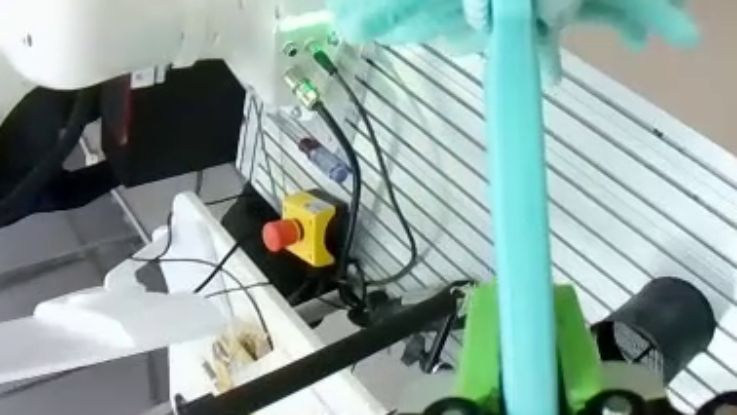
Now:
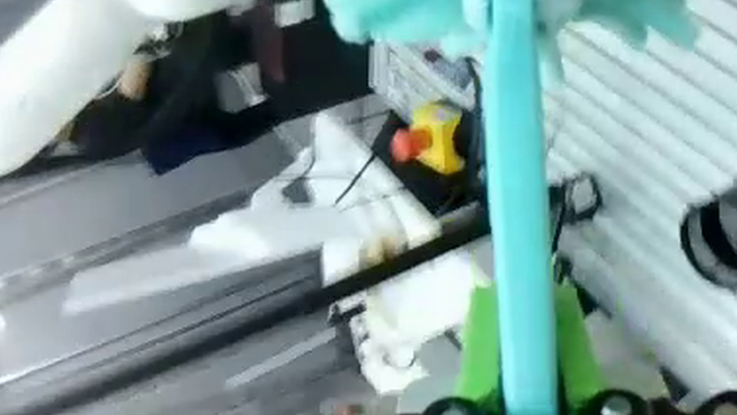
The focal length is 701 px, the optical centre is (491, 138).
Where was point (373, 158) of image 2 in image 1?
[236, 247]
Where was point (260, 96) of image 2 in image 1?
[95, 156]
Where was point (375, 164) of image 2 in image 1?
[237, 253]
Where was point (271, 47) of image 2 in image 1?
[121, 110]
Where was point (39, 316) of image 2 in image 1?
out of view
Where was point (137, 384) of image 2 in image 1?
out of view
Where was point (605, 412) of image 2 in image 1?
on the gripper
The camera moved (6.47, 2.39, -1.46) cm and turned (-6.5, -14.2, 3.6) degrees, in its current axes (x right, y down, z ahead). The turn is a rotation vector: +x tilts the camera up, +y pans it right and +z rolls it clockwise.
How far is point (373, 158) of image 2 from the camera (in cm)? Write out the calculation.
In image 1: (236, 247)
Lens distortion: too large to triangulate
Depth by eye: about 99.3 cm
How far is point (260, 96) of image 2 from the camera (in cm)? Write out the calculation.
In image 1: (95, 156)
Lens distortion: too large to triangulate
Depth by eye: about 285.5 cm
